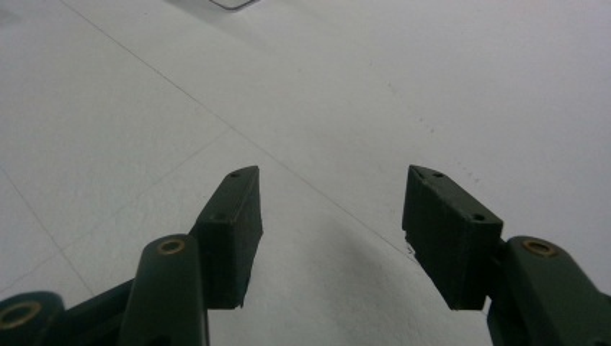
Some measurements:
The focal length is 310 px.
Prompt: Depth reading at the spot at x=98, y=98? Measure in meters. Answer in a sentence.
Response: It's roughly 0.180 meters from the lens.

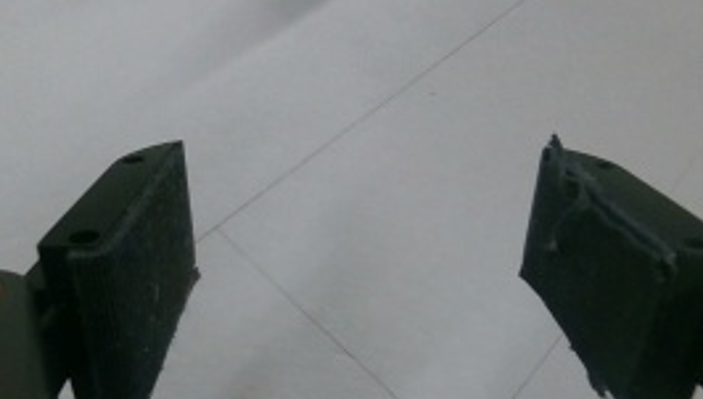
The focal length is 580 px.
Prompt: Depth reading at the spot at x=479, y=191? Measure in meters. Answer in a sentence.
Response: It's roughly 0.189 meters from the lens.

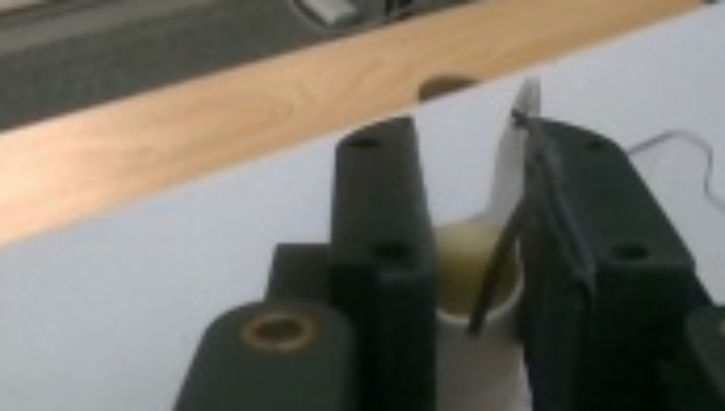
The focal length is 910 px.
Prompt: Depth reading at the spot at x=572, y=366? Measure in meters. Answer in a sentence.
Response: It's roughly 0.086 meters from the lens.

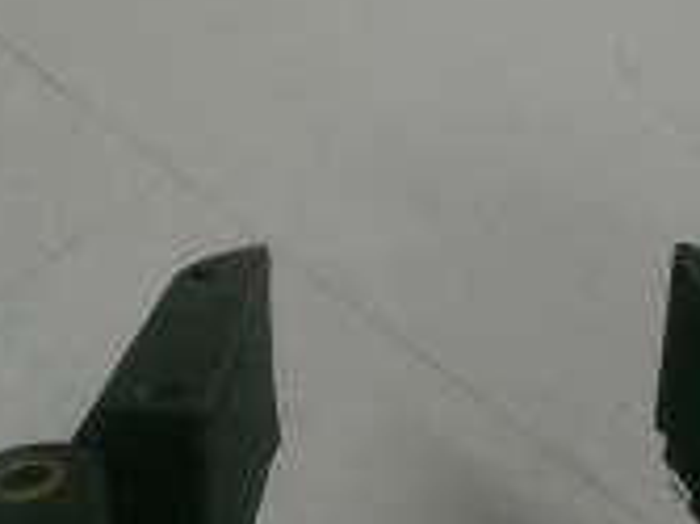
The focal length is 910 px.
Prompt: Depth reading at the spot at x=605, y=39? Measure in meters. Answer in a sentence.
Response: It's roughly 0.199 meters from the lens.

